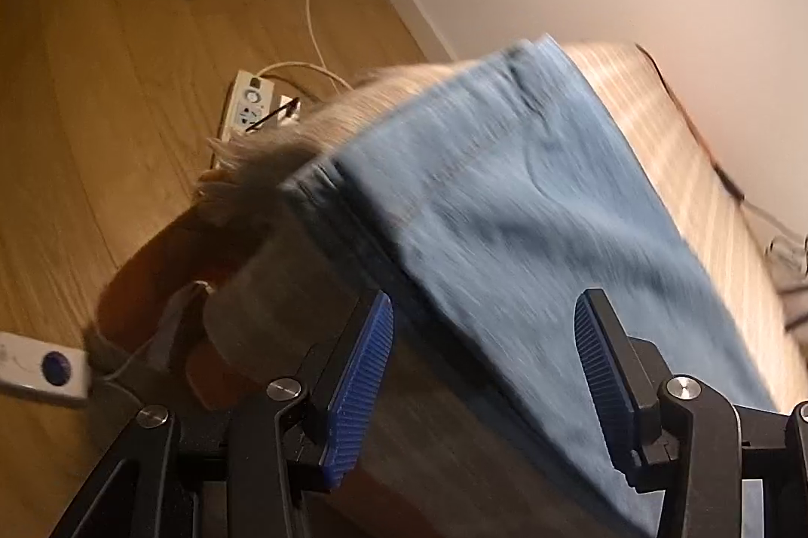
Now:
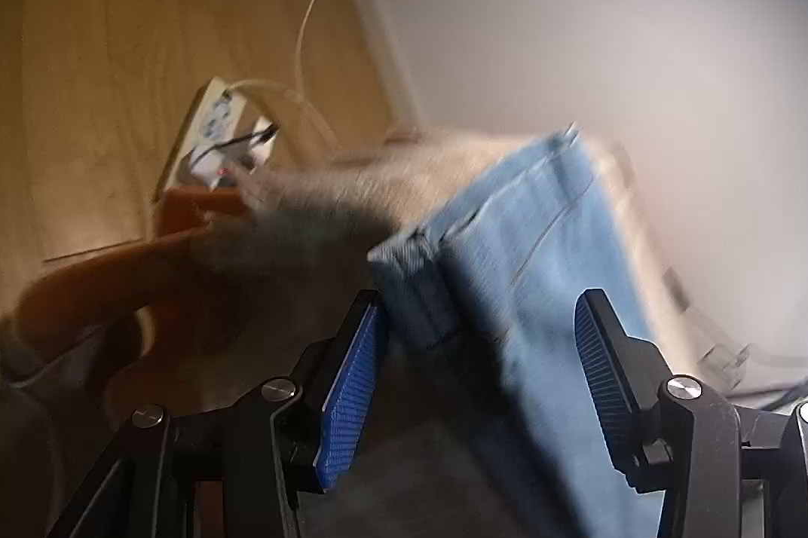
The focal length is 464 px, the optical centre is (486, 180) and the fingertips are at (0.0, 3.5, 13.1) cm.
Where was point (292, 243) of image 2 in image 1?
[263, 187]
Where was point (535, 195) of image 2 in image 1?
[478, 107]
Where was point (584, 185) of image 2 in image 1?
[548, 90]
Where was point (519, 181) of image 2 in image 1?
[457, 96]
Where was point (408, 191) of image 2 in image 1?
[333, 125]
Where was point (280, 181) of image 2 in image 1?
[244, 142]
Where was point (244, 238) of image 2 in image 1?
[229, 194]
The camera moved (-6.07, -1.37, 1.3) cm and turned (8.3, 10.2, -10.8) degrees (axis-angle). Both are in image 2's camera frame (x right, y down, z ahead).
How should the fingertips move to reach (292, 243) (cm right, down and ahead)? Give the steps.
Match in image 1: (263, 187)
Lens distortion: too large to triangulate
Depth ≈ 13.6 cm
Right of the camera ≈ -6.1 cm
Down from the camera ≈ 2.0 cm
Offset = (right, down, depth) − fingertips = (-6.1, 2.0, 13.6) − (0.0, 3.5, 13.1) = (-6.1, -1.5, 0.5) cm
Between the fingers? no
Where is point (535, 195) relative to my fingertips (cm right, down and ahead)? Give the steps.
Match in image 1: (478, 107)
Lens distortion: small
Corrected for the turn = (478, 107) rotated by (-8.3, -10.2, 10.8) degrees = (403, 166)
Shift in x = 403 − 535 = -132 px
Pixels from centre = 403 − 486 = -83 px
Depth = (focal length × move right − pixels from centre × move ahead) / shift = (464 × (-6.07) − (-83) × 1.3) / (-132) = (-2816.48 − (-107.9)) / (-132) = -2708.58 / (-132) = 20.5 cm
Right of the camera = (x − centre x) × depth / focal length = (535 − 486) × 20.5 / 464 = 2.2 cm
Down from the camera = (y − centre y) × depth / focal length = (195 − 180) × 20.5 / 464 = 0.7 cm
Offset = (right, down, depth) − fingertips = (2.2, 0.7, 20.5) − (0.0, 3.5, 13.1) = (2.2, -2.8, 7.4) cm
Between the fingers? no
